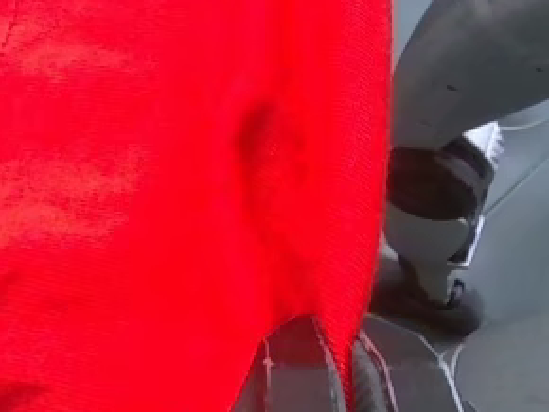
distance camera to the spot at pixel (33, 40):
0.128 meters
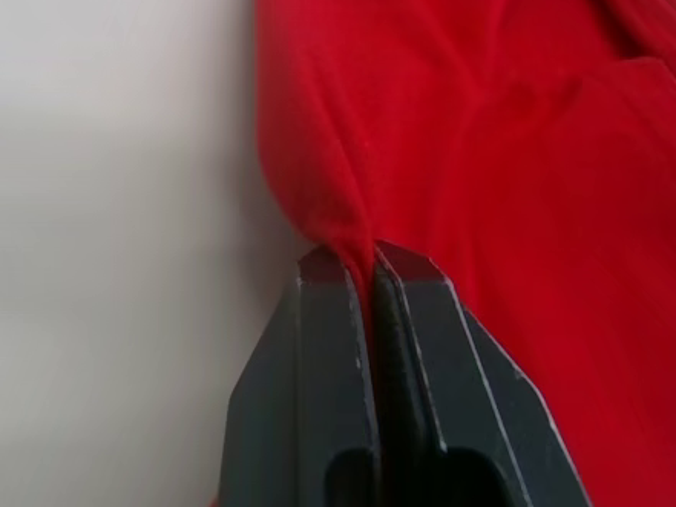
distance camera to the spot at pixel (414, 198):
0.120 meters
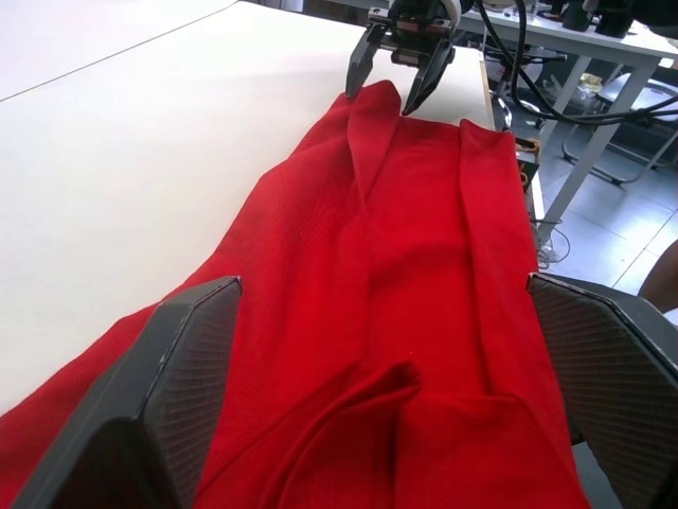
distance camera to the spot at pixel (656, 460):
0.063 meters
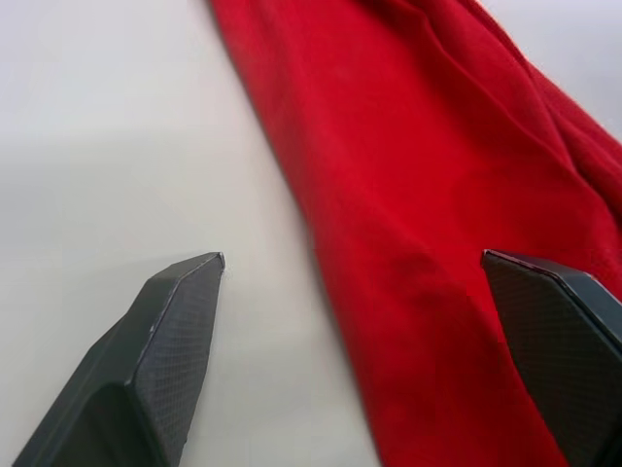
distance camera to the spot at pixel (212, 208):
0.116 meters
